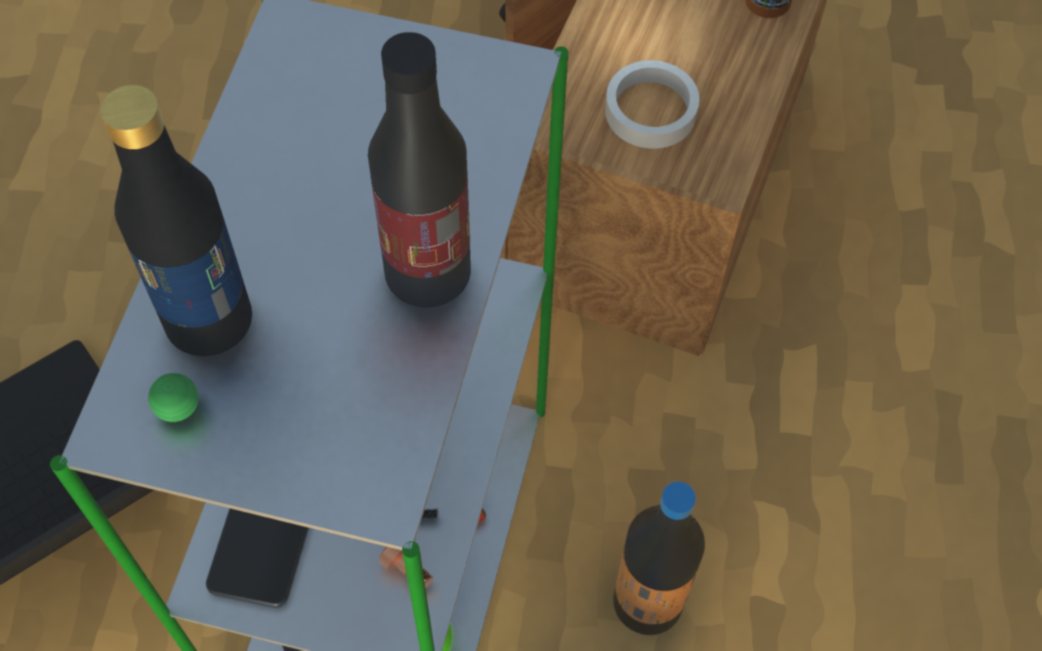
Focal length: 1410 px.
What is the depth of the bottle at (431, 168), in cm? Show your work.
Real size ≈ 5.8 cm
Endpoints: (369, 171), (466, 167)
Apparent size = √((466 - 369)² + (171 - 167)²) = 97 px
Depth = focal length · real size / apparent size = 1410 · 5.8 / 97 = 84.3 cm
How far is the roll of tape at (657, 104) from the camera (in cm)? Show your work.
Real size ≈ 9.3 cm
Endpoints: (606, 98), (697, 110)
Apparent size = √((697 - 606)² + (110 - 98)²) = 92 px
Depth = focal length · real size / apparent size = 1410 · 9.3 / 92 = 142.5 cm
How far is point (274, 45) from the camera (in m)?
1.070
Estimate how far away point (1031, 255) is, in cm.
174.7
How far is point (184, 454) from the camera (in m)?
0.908
